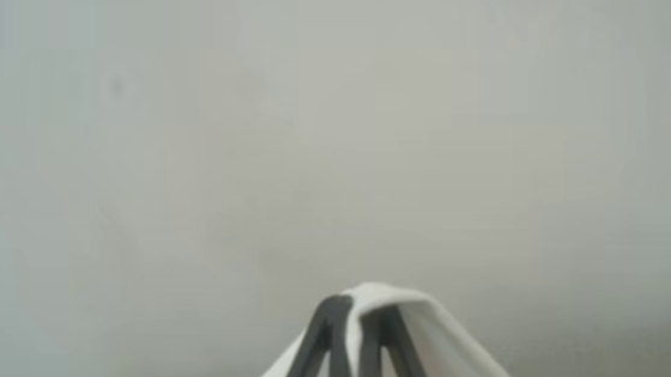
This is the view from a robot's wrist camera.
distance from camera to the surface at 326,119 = 47.6 centimetres.
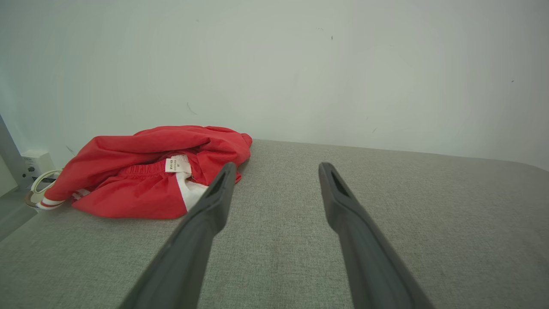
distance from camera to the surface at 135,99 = 61.8 centimetres.
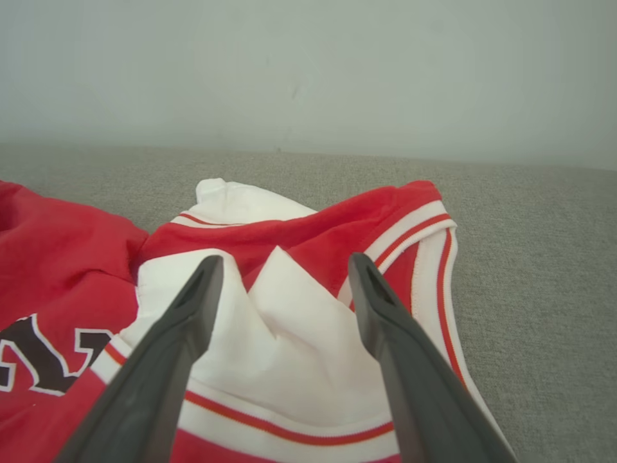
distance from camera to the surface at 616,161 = 40.2 centimetres.
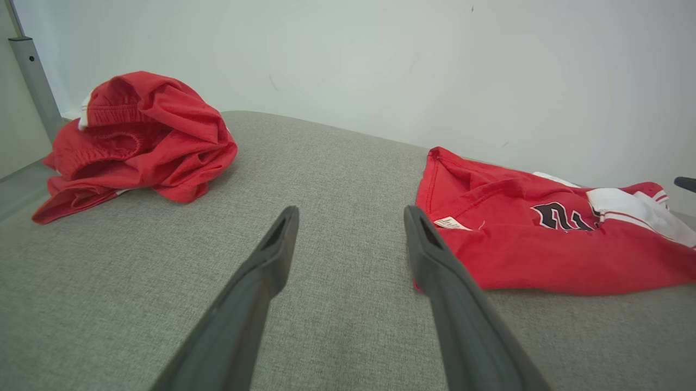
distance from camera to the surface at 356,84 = 59.1 centimetres.
